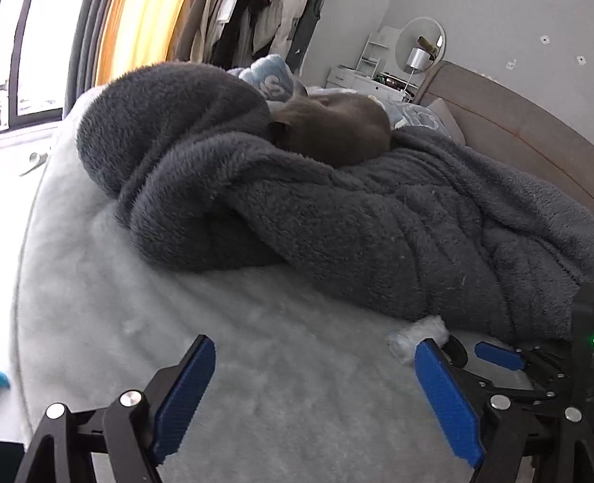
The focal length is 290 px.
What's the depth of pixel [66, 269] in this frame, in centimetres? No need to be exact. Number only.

21

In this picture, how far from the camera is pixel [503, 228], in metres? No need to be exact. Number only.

0.35

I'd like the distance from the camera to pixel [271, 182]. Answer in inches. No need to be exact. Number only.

9

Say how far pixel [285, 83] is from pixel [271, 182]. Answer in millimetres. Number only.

424

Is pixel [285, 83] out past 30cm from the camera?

Yes

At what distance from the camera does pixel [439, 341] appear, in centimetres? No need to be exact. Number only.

25

